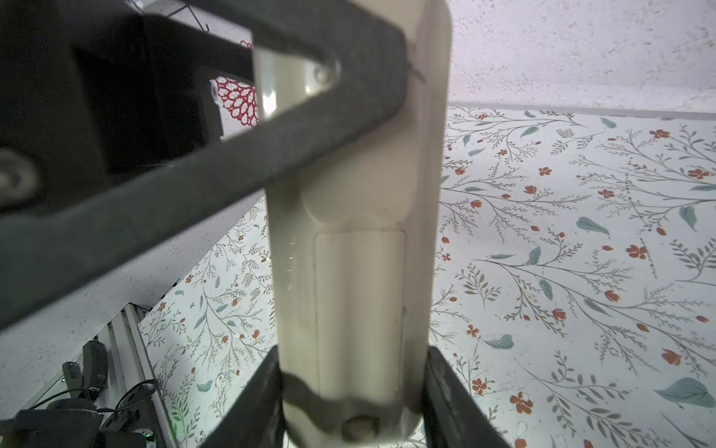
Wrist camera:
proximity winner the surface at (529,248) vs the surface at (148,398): the surface at (529,248)
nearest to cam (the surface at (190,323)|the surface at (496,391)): the surface at (496,391)
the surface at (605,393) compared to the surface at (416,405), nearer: the surface at (416,405)
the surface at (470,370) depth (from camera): 26.1 centimetres
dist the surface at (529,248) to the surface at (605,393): 14.4 centimetres
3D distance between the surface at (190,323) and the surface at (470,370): 44.6 centimetres
